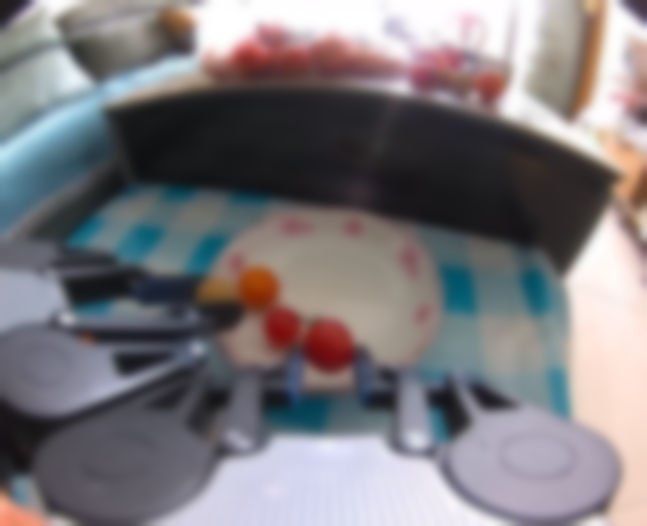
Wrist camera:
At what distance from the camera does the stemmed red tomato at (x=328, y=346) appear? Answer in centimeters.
Approx. 13.1 cm

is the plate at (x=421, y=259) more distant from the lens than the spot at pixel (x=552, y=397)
Yep

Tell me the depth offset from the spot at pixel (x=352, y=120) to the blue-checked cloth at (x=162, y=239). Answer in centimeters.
Approx. 5.5 cm

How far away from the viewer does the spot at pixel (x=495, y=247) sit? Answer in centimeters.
Approx. 28.2 cm

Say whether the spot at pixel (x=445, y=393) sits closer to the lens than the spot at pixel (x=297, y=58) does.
Yep

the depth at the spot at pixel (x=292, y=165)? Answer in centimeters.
Approx. 29.7 cm

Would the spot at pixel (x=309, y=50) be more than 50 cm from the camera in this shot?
Nope

